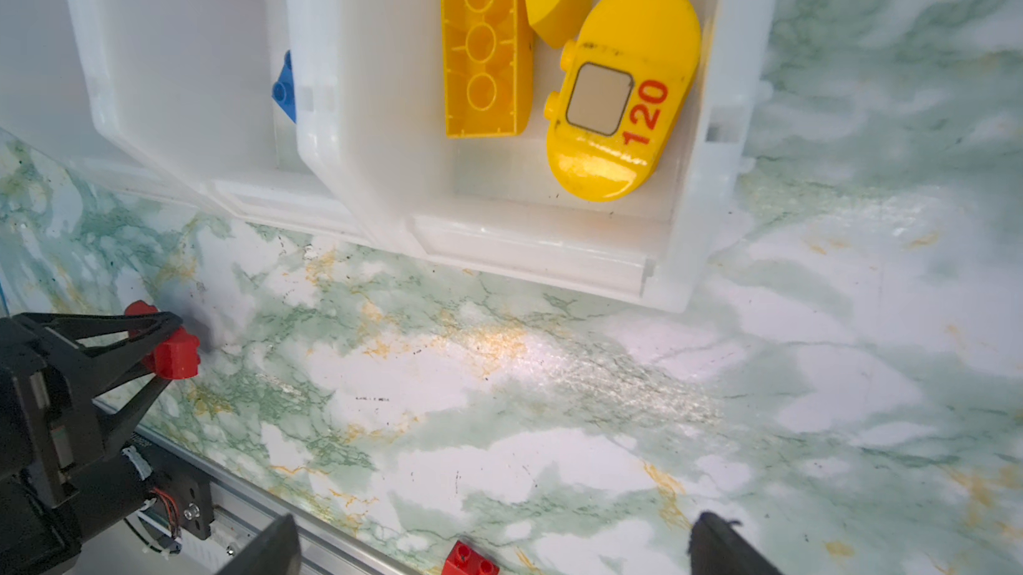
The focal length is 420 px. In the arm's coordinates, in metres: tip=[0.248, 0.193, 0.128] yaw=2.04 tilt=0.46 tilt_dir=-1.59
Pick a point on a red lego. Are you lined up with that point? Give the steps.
Red lego: pixel (470, 572)
Spot straight below the gripper: (588, 350)
Offset right in the picture ~ -0.063 m
Offset up in the picture ~ -0.142 m
Picture right, in the arm's axes = (cos(yaw), sin(yaw)) = (cos(2.04), sin(2.04)) = (-0.452, 0.892)
Picture up, in the arm's axes = (-sin(yaw), cos(yaw)) = (-0.892, -0.452)
Move = offset right * picture right + offset up * picture up = -0.063 * (-0.452, 0.892) + (-0.142) * (-0.892, -0.452) = (0.155, 0.008) m
New position = tip + move = (0.248, 0.193) + (0.155, 0.008) = (0.403, 0.201) m
Length of the move = sqrt(0.155**2 + 0.008**2) = 0.155 m
Lined up (within 0.02 m)? 0.155 >= 0.02, so no
